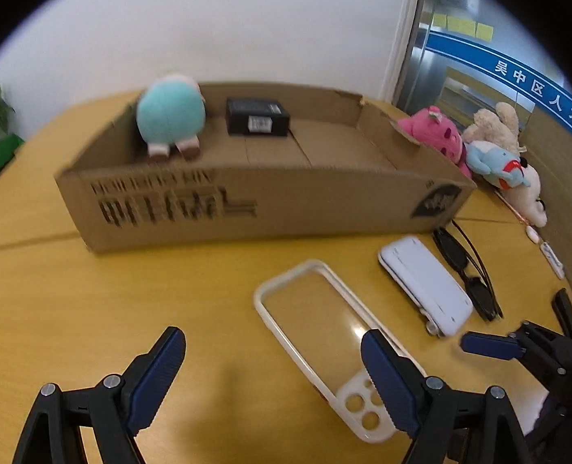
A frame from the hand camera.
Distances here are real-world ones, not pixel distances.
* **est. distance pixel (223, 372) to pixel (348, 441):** 0.096 metres
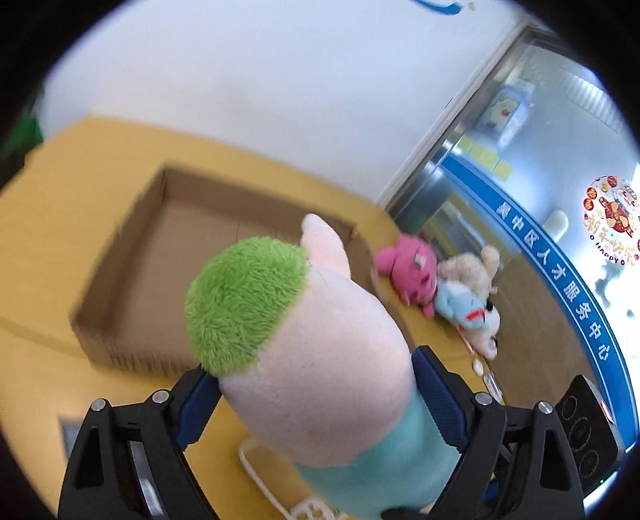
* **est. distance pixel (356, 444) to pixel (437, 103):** 1.100 metres
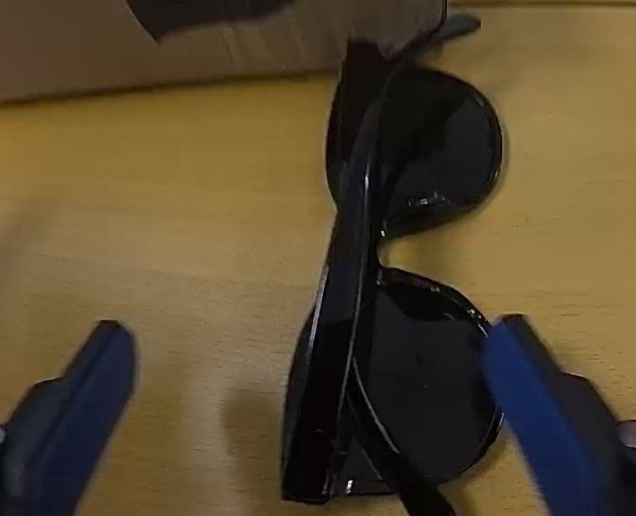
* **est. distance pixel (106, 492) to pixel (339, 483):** 0.064 metres
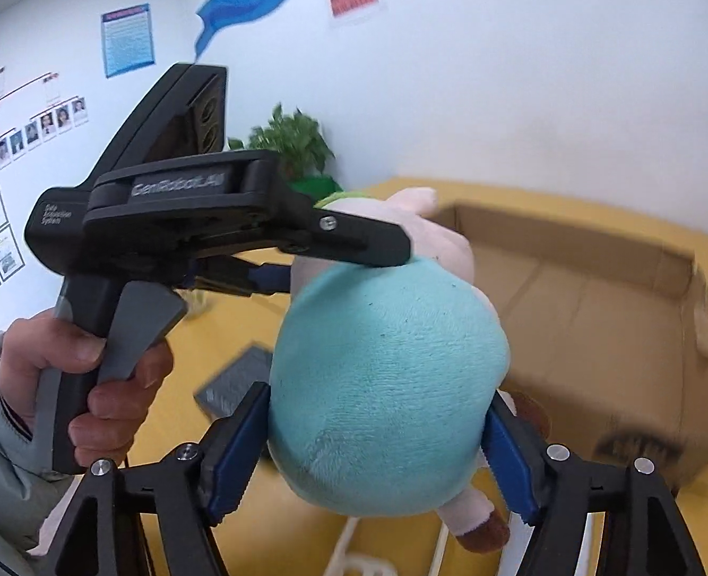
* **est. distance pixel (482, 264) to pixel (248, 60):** 1.612 metres
